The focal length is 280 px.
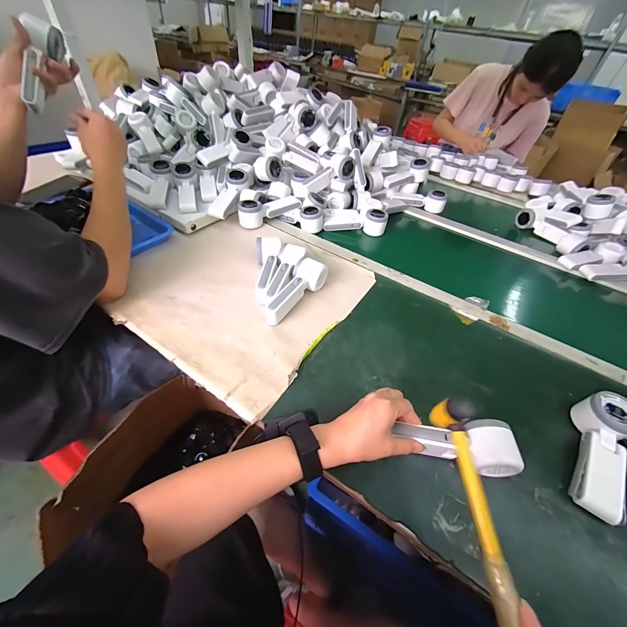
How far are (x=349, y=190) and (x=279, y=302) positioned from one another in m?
0.520

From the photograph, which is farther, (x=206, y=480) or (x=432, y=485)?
(x=432, y=485)

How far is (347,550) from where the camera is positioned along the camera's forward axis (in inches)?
32.43

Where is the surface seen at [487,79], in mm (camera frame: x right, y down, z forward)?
(784, -1056, 1268)

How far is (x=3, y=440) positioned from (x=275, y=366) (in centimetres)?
48.8

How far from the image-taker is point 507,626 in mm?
214

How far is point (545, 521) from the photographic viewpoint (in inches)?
13.04

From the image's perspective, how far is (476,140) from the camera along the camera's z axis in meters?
1.319

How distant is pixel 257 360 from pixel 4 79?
0.763m

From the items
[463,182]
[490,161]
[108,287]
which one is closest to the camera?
[108,287]

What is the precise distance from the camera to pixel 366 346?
1.629 feet

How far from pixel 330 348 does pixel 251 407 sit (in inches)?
6.40

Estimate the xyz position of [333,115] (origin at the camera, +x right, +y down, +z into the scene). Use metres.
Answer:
(0.063, -0.637, 0.906)

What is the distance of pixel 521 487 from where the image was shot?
35.6 centimetres

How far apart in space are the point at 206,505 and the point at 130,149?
95.3 centimetres

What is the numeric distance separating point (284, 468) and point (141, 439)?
719mm

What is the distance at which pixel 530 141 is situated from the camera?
1341 millimetres

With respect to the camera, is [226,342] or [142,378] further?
[142,378]

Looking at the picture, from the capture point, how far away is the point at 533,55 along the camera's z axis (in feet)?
3.567

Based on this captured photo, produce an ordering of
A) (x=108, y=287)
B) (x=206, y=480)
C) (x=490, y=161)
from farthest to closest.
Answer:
(x=490, y=161) > (x=108, y=287) > (x=206, y=480)

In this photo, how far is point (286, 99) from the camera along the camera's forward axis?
36.01 inches

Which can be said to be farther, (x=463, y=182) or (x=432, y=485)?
(x=463, y=182)

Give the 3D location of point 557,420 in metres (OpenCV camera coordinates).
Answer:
(0.373, 0.163, 0.430)
